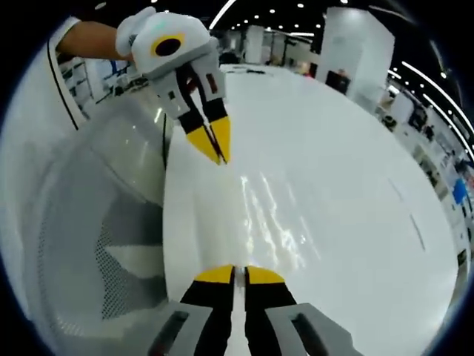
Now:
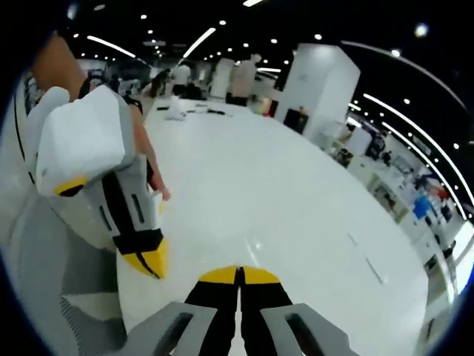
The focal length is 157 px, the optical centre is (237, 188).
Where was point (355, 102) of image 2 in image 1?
[395, 69]
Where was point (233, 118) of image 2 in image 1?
[273, 76]
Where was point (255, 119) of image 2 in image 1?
[295, 78]
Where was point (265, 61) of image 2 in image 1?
[296, 25]
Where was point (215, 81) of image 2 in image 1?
[247, 48]
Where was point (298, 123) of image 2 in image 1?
[339, 85]
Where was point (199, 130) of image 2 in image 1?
[242, 86]
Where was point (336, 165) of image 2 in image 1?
[380, 126]
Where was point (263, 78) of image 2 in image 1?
[297, 42]
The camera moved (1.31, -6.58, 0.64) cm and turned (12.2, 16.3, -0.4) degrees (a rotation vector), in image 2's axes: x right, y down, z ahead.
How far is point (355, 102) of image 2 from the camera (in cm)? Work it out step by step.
Same point in image 1: (395, 69)
Lens distortion: too large to triangulate
Estimated depth ~ 325.4 cm
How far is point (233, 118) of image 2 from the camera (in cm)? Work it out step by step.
Same point in image 1: (273, 76)
Lens distortion: too large to triangulate
Estimated depth ~ 102.3 cm
